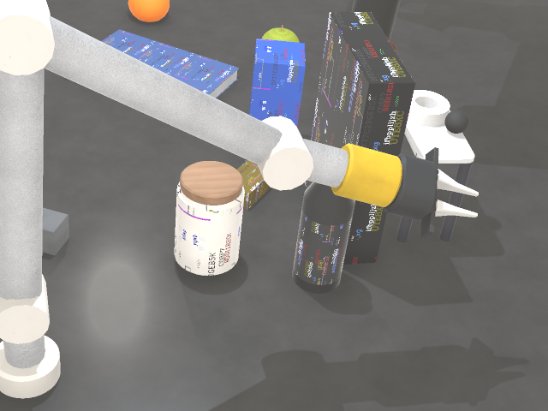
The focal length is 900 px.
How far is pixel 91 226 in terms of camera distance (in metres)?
1.239

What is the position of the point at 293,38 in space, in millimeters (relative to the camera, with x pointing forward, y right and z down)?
(1616, 34, -298)

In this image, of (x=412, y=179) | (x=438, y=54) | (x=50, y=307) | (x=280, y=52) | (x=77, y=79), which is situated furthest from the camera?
(x=438, y=54)

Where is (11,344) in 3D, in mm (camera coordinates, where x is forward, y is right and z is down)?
(961, -280, 148)

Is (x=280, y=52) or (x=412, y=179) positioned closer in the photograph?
(x=412, y=179)

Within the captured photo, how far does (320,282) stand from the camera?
1165 mm

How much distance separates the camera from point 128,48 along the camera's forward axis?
5.259ft

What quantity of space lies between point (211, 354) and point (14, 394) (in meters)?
0.229

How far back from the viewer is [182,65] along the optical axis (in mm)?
1573

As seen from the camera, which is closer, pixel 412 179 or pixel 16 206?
pixel 16 206

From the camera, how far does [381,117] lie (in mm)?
1088

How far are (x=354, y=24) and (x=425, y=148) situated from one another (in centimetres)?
19.0

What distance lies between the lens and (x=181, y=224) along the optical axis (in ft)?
3.749

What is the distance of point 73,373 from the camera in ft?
3.373

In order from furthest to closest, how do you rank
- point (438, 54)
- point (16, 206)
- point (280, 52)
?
1. point (438, 54)
2. point (280, 52)
3. point (16, 206)

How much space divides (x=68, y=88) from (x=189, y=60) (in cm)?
21.7

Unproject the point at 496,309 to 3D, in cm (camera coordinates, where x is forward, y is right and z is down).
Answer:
(118.6, 29.2, 13.7)

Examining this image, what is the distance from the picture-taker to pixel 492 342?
113.7 cm

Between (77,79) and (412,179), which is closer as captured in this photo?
(77,79)

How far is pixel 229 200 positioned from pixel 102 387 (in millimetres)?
270

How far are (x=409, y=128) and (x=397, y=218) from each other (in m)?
0.148

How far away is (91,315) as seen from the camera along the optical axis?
110.4 cm

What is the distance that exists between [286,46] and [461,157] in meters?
0.315
